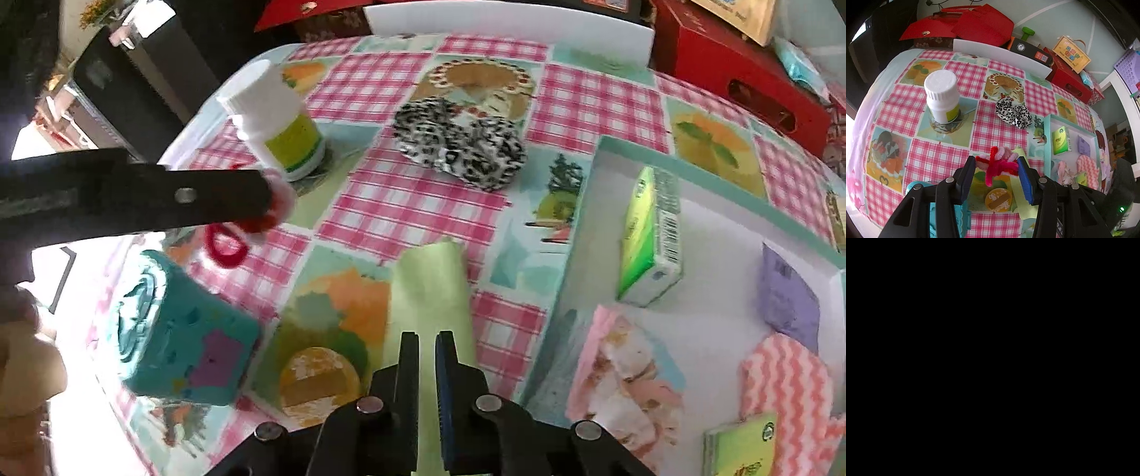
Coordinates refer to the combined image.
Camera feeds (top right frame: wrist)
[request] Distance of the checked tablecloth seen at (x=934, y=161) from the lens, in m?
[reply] about 0.180 metres
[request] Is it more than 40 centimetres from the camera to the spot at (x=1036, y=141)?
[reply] no
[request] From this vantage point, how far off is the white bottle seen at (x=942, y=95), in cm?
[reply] about 13.3 centimetres
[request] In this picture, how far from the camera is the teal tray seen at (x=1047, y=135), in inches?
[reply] about 9.7 inches
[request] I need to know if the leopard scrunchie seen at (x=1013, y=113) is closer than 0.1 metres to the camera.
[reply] no
